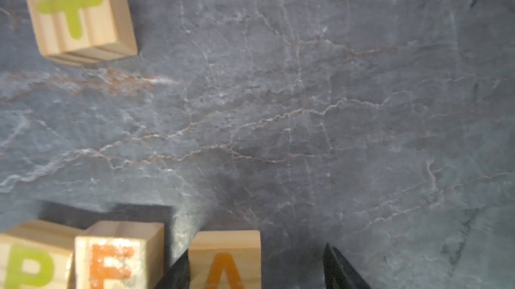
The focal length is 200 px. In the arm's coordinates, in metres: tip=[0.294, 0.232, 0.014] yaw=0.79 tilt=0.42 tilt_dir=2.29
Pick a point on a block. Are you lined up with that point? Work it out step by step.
Block: at (32, 280)
Spot straight below the gripper: (260, 261)
Error right in the picture ≈ -0.092 m
Error up in the picture ≈ 0.000 m
Picture right, in the arm's axes = (cos(yaw), sin(yaw)) = (cos(0.79), sin(0.79)) = (0.704, 0.710)
Picture up, in the arm's axes = (-sin(yaw), cos(yaw)) = (-0.710, 0.704)
Move = error right × picture right + error up × picture up = -0.092 × (0.704, 0.710) + 0.000 × (-0.710, 0.704) = (-0.065, -0.065) m
New position = tip + move = (0.294, 0.232) + (-0.065, -0.065) = (0.229, 0.167) m
Length of the move = √((-0.065)² + (-0.065)²) = 0.092 m
Lined up (within 0.02 m)? 0.092 ≥ 0.02, so no
